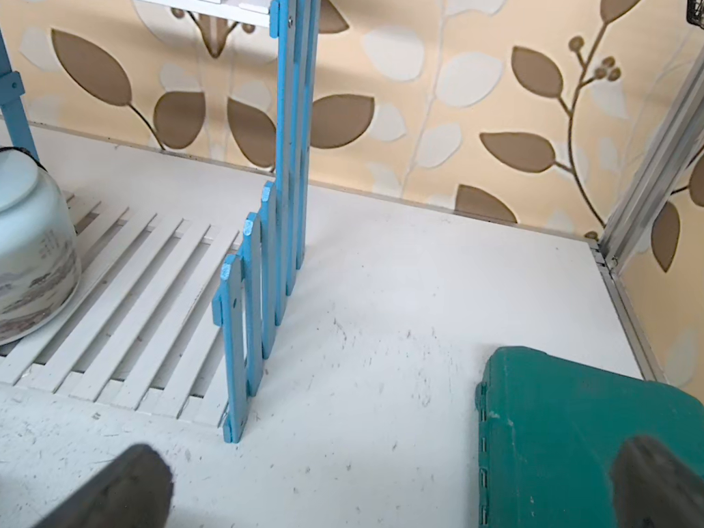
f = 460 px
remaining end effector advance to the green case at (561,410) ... 20.1cm.
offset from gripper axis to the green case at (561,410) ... Right 14.0cm, then down 21.1cm.
